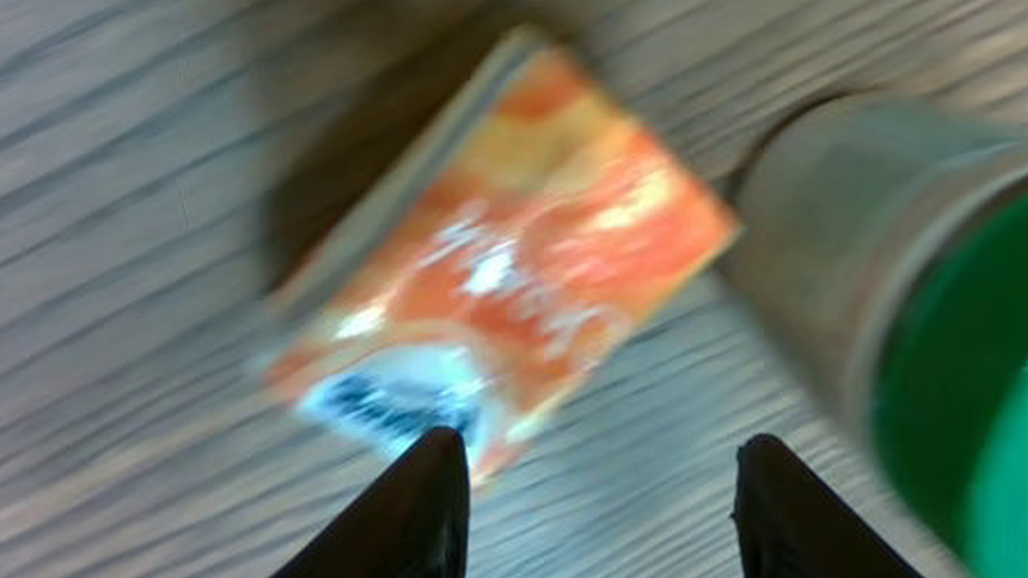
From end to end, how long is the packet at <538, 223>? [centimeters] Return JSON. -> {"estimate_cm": 6.9}
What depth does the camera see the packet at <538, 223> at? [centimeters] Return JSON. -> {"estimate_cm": 11.7}
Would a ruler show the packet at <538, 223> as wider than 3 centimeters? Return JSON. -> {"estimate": true}
